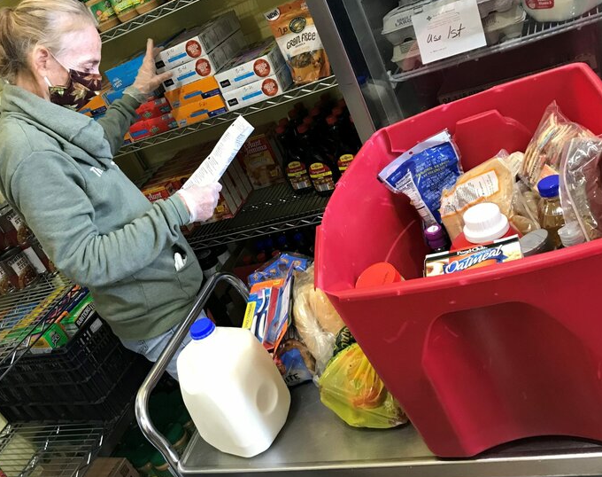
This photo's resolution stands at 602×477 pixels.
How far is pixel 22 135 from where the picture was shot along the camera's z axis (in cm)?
139

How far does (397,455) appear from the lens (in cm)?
106

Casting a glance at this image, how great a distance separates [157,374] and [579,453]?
814 millimetres

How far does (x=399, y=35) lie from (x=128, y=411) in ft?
5.57

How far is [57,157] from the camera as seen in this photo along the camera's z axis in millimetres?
1410

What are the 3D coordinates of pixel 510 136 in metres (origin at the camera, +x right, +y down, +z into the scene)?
(0.43, -0.21, 1.16)

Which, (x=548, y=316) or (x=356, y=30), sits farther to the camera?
(x=356, y=30)

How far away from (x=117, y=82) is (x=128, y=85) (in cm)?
5

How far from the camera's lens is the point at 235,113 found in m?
1.99

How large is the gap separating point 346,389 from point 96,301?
3.23 feet

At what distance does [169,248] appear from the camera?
173cm

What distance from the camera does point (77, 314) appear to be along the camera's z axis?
6.95 feet

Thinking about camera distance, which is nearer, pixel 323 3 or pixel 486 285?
pixel 486 285

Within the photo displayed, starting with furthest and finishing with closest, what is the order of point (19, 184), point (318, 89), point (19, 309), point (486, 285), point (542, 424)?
point (19, 309) > point (318, 89) > point (19, 184) > point (542, 424) > point (486, 285)

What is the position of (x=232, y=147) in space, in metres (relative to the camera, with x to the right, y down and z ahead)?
(-0.19, -0.25, 1.56)

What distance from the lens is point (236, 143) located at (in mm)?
1564

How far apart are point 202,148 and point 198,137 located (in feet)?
0.73

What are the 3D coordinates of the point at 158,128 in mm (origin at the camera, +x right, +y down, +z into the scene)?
(-552, -426, 2179)

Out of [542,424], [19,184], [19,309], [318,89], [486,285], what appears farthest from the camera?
[19,309]

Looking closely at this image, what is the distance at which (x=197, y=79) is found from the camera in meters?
2.00

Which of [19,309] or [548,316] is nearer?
[548,316]

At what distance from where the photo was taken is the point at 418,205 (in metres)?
1.14

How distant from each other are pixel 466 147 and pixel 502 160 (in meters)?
0.14
